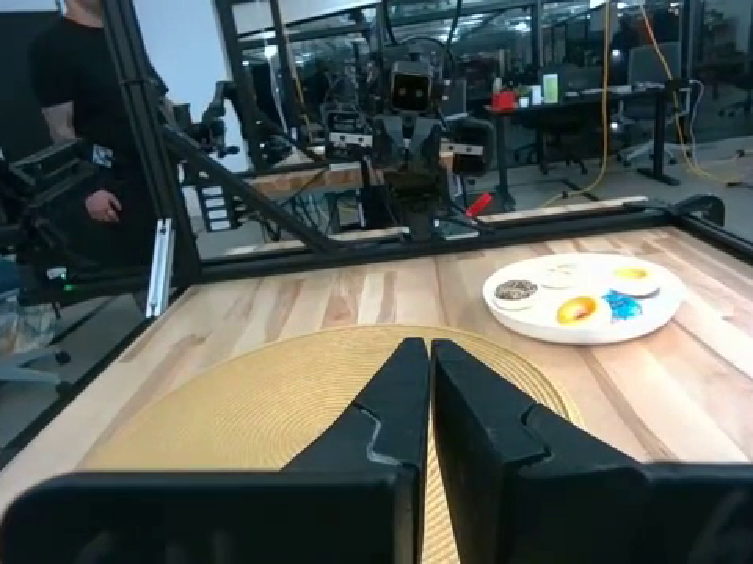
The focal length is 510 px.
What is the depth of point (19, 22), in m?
2.748
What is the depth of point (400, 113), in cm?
59.0
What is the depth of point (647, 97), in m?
4.555
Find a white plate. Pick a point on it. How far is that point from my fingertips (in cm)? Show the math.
Where the fingertips would meet: at (437, 366), depth: about 10.9 cm
White plate: at (532, 321), depth: about 48.0 cm
Ahead = object depth - fingertip depth = 48.0 - 10.9 = 37.1 cm
Right of the fingertips: about 12.6 cm
Down from the fingertips: about 2.2 cm
Distance = sqrt(ahead^2 + right^2 + down^2) = sqrt(37.1^2 + 12.6^2 + 2.2^2) = 39.2 cm
